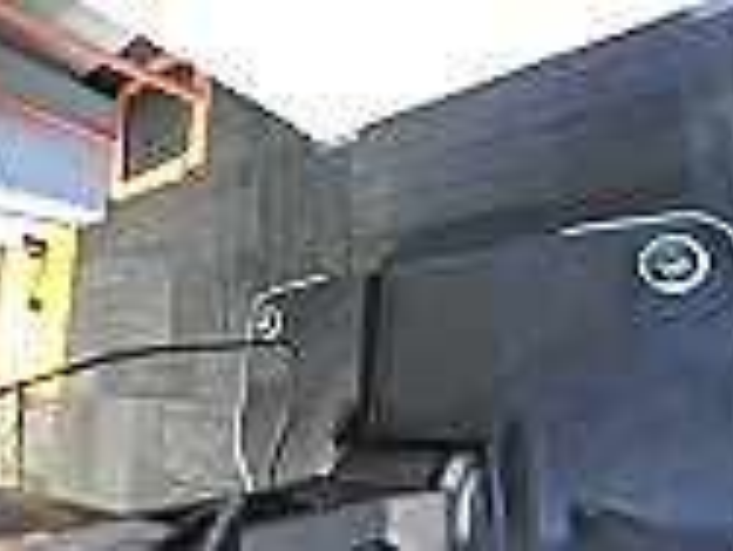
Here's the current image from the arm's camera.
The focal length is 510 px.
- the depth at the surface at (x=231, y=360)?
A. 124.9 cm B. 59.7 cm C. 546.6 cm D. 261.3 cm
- A. 124.9 cm
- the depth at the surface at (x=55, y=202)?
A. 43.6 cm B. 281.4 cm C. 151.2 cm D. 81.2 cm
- C. 151.2 cm
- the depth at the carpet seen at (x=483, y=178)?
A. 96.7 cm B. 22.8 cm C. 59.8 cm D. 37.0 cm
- A. 96.7 cm
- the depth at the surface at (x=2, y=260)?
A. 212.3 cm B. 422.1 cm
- A. 212.3 cm
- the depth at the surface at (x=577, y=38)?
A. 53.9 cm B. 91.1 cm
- B. 91.1 cm
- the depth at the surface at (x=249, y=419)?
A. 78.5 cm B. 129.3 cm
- A. 78.5 cm
